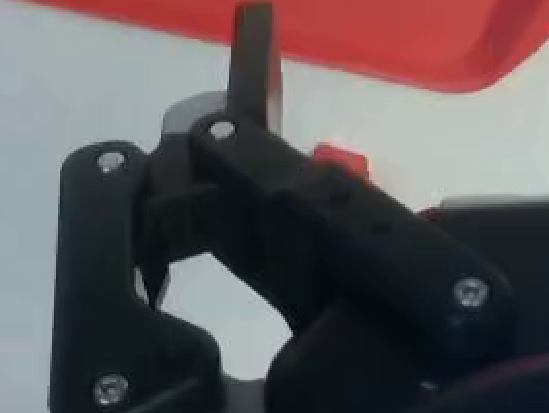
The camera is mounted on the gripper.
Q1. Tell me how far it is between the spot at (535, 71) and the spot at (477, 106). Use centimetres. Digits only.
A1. 3.4

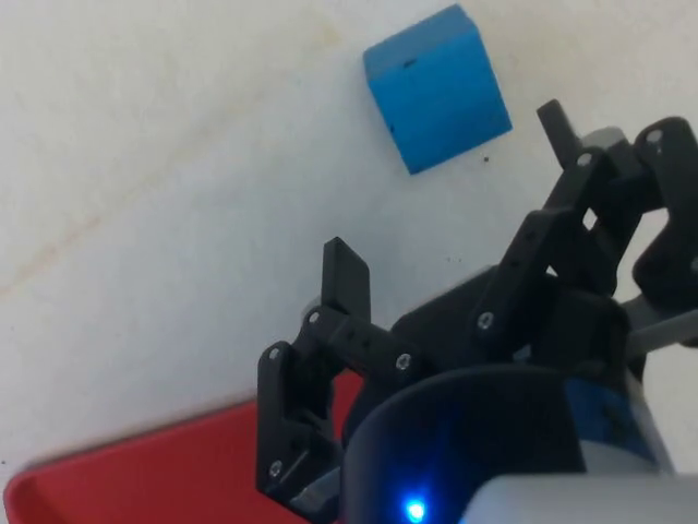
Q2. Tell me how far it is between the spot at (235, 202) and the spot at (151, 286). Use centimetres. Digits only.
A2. 7.8

